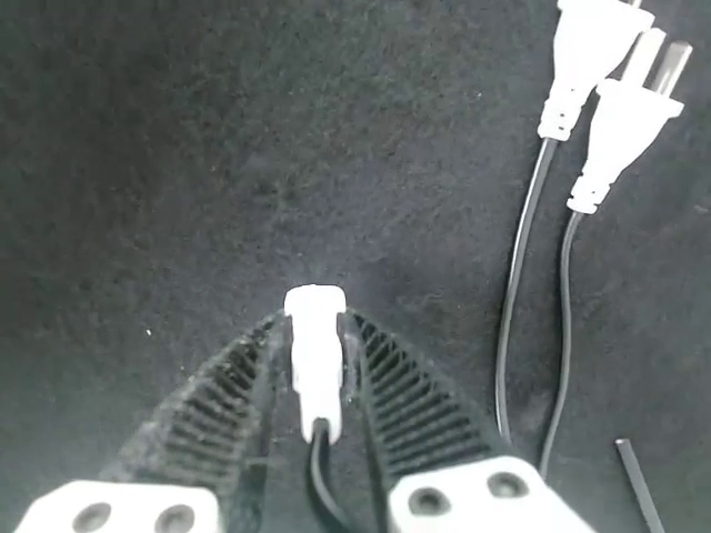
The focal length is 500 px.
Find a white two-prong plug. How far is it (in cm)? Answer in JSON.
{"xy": [313, 368], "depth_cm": 12.2}
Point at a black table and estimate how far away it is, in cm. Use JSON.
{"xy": [168, 167], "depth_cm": 15.2}
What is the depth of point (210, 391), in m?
0.097
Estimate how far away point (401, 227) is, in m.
0.161
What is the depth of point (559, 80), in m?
0.150
